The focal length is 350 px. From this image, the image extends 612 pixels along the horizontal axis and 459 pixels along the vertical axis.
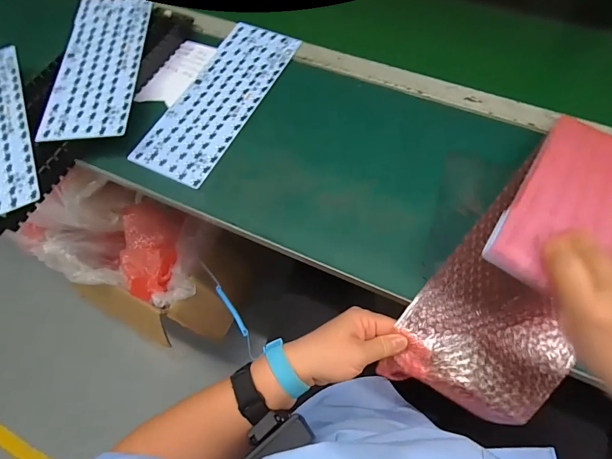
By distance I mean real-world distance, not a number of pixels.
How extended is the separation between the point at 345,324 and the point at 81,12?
26.04 inches

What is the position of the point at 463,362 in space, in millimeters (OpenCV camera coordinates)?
(162, 137, 363)

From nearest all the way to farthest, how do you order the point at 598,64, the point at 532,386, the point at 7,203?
the point at 532,386 → the point at 7,203 → the point at 598,64

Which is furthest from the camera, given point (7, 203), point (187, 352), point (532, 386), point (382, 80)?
point (187, 352)

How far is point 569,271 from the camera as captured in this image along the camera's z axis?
267 millimetres

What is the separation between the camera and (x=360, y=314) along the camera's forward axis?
0.375 metres

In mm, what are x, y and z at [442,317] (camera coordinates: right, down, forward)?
(147, 95, 377)

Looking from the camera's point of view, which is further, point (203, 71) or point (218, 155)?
point (203, 71)

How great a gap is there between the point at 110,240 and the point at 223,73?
22.71 inches

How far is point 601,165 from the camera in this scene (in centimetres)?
41.0

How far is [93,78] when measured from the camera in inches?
20.58

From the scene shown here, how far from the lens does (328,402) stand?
474 mm

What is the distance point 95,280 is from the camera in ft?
2.604

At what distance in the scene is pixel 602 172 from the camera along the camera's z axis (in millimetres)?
401

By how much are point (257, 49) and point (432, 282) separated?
18.07 inches

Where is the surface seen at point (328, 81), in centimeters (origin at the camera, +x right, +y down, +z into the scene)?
(3.4, -22.7, 54.0)

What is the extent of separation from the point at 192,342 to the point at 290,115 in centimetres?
69.8

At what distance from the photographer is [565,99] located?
2.354ft

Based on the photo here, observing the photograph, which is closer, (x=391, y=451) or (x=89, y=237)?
(x=391, y=451)

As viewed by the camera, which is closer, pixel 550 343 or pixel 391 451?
pixel 391 451

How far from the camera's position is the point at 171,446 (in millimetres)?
339

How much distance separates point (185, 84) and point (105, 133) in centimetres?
15.2

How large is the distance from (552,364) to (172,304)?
688mm
